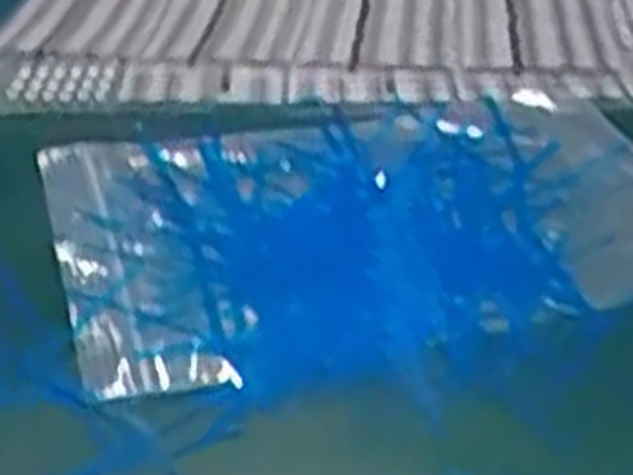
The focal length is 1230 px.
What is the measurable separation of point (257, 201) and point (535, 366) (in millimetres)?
118

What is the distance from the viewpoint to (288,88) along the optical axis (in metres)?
0.466

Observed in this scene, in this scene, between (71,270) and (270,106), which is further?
(270,106)

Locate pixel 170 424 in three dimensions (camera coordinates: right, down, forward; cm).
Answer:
(-3.5, 4.5, 29.5)

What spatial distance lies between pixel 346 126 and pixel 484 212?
0.240ft

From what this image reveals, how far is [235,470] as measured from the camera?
28.2cm

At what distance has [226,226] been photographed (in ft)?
1.233

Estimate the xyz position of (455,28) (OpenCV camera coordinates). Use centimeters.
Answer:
(5.8, -8.7, 51.4)

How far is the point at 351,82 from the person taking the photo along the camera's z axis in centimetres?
46.6

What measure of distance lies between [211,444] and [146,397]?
22 mm

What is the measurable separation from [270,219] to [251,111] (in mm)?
78

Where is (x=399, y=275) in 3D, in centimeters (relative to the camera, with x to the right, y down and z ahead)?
(2.4, 1.1, 35.6)

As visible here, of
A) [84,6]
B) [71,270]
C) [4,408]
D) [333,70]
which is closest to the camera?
[4,408]

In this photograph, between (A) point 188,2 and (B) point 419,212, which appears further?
(A) point 188,2

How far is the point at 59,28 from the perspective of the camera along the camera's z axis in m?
0.510

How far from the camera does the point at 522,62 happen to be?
478 millimetres

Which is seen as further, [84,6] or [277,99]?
[84,6]

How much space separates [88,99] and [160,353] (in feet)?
0.547

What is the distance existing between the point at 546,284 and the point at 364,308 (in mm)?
50

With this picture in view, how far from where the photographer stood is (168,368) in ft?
1.016

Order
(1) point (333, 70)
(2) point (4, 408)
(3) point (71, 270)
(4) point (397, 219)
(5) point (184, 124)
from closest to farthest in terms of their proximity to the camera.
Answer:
(2) point (4, 408), (3) point (71, 270), (4) point (397, 219), (5) point (184, 124), (1) point (333, 70)

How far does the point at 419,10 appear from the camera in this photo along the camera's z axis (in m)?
0.532

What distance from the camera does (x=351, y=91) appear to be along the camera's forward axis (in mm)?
461
